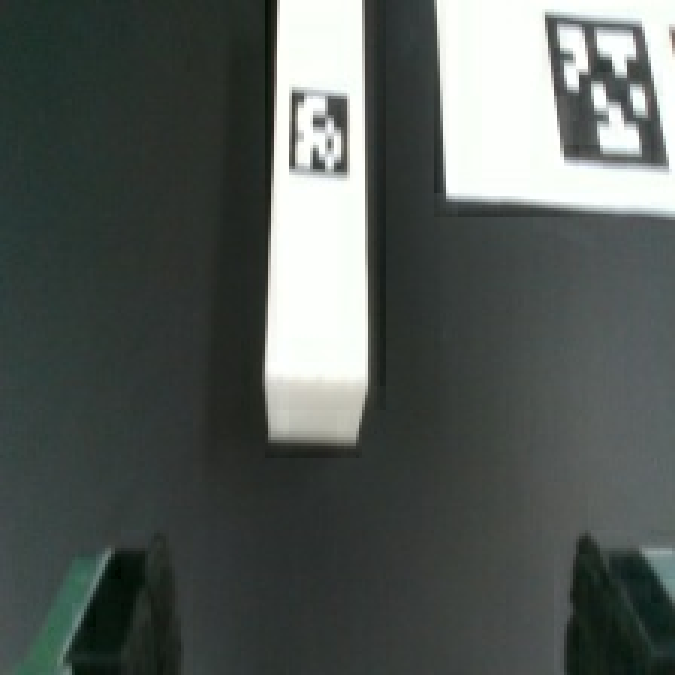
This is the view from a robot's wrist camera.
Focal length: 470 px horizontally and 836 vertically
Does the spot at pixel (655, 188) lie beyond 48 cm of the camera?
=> No
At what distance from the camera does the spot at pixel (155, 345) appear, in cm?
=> 17.0 cm
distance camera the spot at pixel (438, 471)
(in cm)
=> 16.7 cm
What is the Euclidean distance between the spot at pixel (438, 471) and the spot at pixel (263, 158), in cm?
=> 9.8 cm
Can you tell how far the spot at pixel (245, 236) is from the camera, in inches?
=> 7.3 in
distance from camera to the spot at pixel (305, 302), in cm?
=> 14.3 cm
